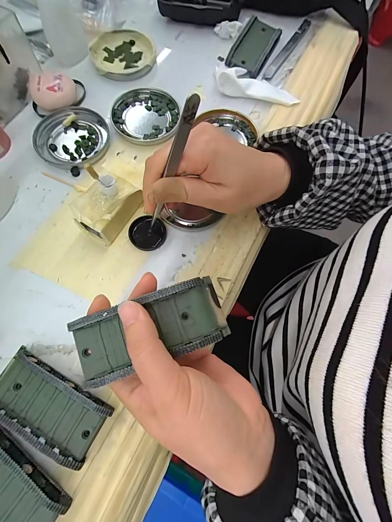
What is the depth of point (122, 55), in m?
0.32
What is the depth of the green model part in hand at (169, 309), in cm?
16.4
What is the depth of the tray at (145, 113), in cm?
29.9
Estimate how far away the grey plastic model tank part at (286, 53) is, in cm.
34.6
